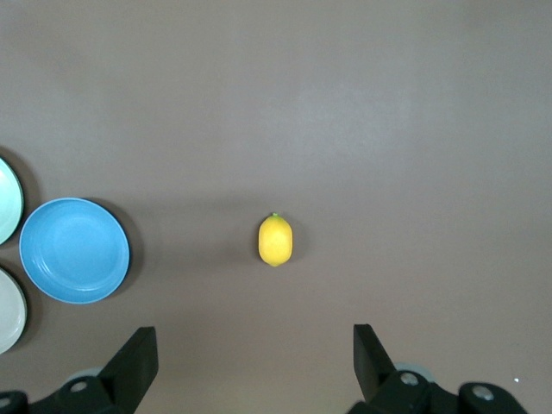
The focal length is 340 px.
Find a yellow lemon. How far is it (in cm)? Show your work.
Pixel: (274, 230)
Endpoints: (275, 213), (275, 266)
Span in pixels = 266 - 213 = 53 px
Actual span ≈ 9.1 cm
Depth = focal length · actual span / span in pixels = 340 · 9.1 / 53 = 58.4 cm
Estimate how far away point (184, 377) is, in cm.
65.8
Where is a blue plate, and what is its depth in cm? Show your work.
Pixel: (73, 245)
Endpoints: (20, 250), (128, 250)
Span in pixels = 128 - 20 = 108 px
Actual span ≈ 18.9 cm
Depth = focal length · actual span / span in pixels = 340 · 18.9 / 108 = 59.5 cm
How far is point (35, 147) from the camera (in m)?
0.594
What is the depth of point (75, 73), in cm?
57.7
